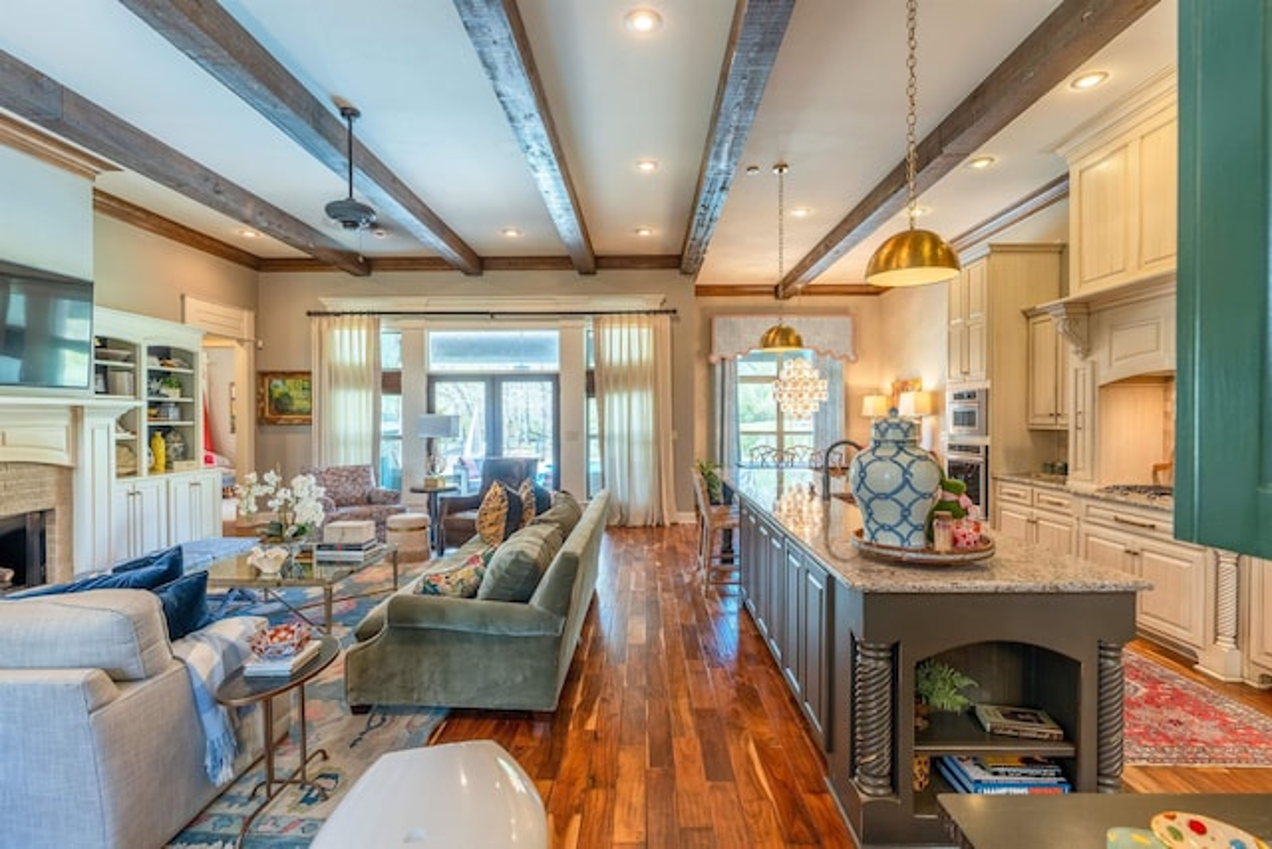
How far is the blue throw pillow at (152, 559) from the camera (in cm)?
236.3
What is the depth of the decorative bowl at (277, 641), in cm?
217.0
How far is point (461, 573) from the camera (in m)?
2.88
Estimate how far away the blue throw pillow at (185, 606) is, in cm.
215.0
